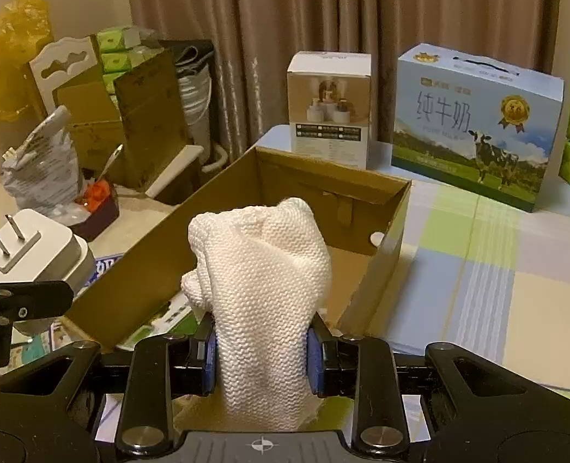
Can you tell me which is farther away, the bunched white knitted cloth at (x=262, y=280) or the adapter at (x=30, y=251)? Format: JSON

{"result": "adapter"}

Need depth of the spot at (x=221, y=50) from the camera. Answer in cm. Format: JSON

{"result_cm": 159.7}

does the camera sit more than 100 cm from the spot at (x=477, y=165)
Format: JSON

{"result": false}

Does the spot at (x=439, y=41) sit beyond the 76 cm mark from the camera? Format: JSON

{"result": true}

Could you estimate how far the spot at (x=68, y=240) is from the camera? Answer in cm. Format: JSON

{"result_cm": 19.4}

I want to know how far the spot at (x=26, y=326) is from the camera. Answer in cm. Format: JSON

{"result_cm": 15.6}

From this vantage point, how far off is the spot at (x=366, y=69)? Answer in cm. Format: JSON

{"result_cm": 60.5}

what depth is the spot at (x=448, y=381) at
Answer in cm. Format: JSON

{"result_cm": 7.4}

